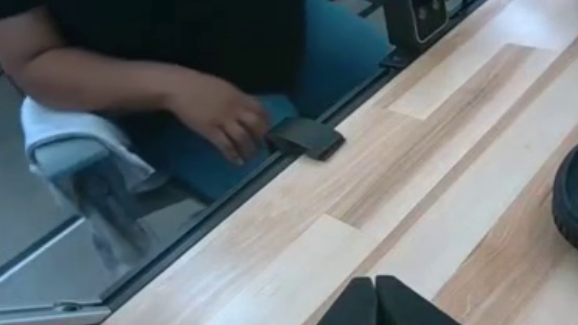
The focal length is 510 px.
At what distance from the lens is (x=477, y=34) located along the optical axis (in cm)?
40.7

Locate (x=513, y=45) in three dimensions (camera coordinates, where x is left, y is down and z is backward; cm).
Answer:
(-17.1, -8.8, -38.0)

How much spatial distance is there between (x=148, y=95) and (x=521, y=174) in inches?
13.84

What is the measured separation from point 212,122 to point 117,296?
0.734ft

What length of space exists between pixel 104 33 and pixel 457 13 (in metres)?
0.332

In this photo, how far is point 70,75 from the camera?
1.634 feet

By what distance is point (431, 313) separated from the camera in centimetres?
8.2

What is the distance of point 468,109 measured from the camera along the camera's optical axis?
0.336m

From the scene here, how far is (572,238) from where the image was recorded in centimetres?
21.2

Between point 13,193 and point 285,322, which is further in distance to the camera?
point 13,193

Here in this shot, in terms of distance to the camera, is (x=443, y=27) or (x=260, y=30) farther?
(x=260, y=30)

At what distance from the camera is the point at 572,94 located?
1.039 feet

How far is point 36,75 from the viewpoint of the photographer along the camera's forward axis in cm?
49.9

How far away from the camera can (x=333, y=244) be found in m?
0.276

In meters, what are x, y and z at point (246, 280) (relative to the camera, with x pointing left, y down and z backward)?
(0.023, 0.065, -0.275)

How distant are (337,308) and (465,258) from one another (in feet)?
0.583

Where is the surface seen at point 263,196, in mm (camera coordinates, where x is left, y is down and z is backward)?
(16, 22, -327)

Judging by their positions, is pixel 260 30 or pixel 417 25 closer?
pixel 417 25

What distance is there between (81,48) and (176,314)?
0.346 meters

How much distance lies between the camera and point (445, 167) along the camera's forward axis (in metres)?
0.298

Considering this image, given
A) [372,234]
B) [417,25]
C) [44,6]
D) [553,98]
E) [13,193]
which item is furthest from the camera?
[13,193]

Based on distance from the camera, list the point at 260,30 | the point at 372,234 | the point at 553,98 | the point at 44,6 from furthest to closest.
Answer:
the point at 260,30
the point at 44,6
the point at 553,98
the point at 372,234

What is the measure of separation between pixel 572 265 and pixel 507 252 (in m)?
0.029
